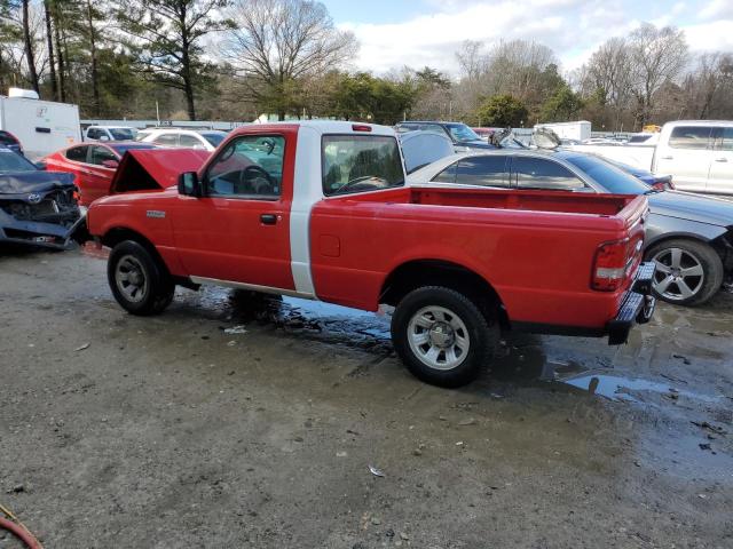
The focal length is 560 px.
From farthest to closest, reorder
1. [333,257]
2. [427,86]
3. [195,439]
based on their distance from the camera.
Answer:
[427,86]
[333,257]
[195,439]

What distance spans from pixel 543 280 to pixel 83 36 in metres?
42.1

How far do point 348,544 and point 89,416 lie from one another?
2.10m

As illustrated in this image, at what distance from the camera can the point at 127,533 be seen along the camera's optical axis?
2.63 metres

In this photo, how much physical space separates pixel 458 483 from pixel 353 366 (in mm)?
1689

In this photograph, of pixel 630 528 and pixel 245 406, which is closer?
pixel 630 528

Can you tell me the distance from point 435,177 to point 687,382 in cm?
403

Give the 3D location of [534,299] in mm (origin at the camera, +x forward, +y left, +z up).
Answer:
(3645, -1086, -159)

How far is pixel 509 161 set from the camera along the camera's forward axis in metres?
7.11

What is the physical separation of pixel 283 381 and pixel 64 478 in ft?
5.33

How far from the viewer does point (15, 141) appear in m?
14.2

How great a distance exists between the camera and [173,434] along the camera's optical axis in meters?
3.51

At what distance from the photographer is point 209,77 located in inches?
1560

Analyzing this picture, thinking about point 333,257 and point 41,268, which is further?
point 41,268

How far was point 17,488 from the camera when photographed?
2.94m

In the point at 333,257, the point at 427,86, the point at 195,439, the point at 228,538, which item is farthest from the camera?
the point at 427,86

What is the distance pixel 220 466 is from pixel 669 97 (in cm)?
6562

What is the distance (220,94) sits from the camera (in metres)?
41.2

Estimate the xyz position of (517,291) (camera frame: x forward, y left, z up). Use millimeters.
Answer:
(3676, -983, -108)

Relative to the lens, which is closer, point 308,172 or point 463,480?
point 463,480

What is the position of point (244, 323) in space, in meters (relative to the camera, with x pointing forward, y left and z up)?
(5.64, 1.22, -0.49)

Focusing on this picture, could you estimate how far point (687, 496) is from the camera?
2.92m

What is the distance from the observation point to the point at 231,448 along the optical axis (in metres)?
3.35
